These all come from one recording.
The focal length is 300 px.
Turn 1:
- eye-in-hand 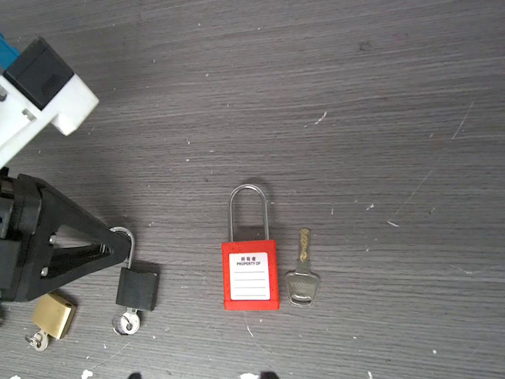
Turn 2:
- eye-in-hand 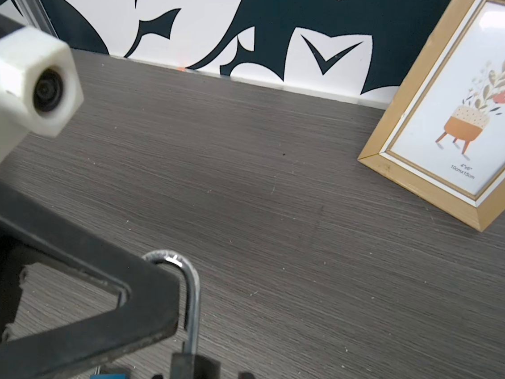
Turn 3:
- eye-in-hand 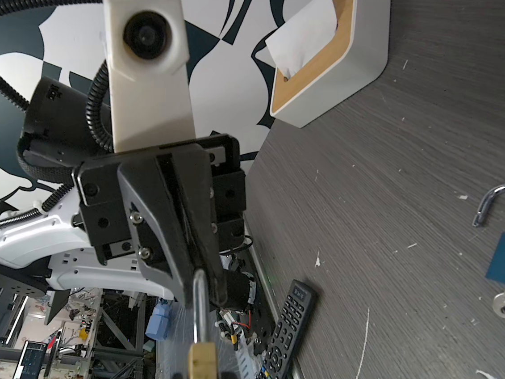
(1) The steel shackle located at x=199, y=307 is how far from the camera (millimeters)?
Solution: Around 95 millimeters.
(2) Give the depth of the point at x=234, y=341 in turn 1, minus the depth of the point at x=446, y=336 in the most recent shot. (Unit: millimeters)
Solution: -51 millimeters.
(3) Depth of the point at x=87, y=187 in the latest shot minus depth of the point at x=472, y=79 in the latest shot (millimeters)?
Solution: Around -175 millimeters.
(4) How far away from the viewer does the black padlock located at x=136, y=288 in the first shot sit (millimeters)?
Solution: Around 223 millimeters.
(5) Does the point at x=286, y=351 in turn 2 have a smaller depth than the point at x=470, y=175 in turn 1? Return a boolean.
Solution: False
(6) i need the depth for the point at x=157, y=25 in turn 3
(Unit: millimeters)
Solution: Around 136 millimeters.
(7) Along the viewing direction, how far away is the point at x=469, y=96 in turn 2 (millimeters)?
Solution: Around 346 millimeters.
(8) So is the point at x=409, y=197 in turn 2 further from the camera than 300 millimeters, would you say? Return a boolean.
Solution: True
